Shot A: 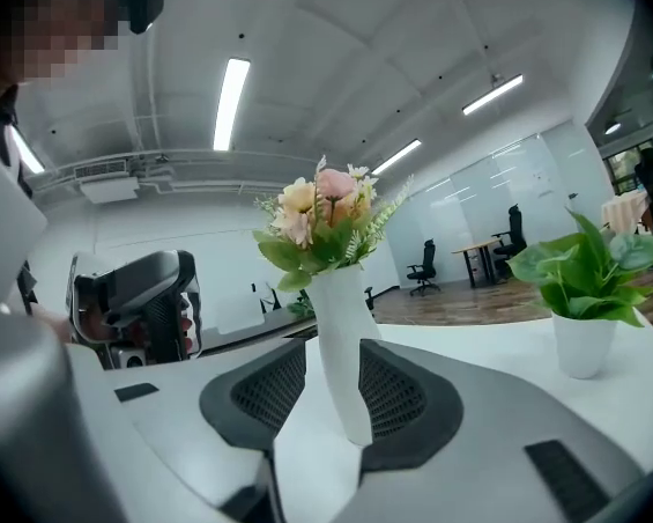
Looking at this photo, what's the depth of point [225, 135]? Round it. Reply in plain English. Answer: Estimated at 1.5 m.
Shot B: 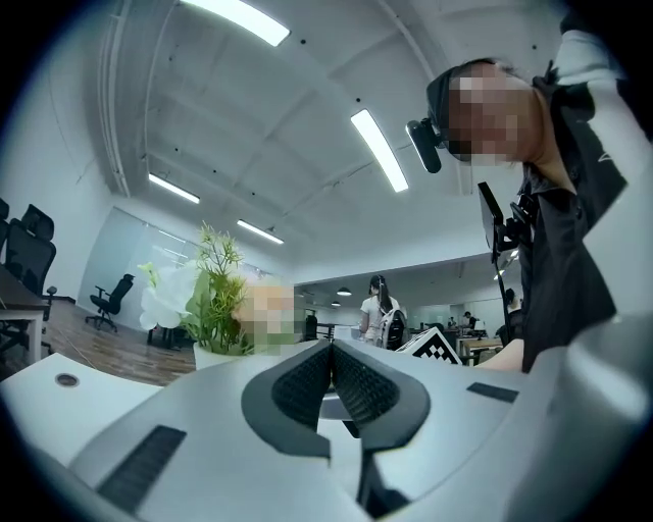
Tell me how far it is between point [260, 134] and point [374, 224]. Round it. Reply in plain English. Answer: My estimate is 2.7 m.
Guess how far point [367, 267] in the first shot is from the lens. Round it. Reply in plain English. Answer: Depth: 3.6 m.
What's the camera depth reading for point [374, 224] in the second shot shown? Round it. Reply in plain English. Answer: Point [374, 224] in the second shot shown sits about 3.2 m away.
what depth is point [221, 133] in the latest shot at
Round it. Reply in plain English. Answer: It's 1.7 m away.
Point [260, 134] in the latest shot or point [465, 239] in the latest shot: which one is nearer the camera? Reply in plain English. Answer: Point [260, 134] in the latest shot, I think.
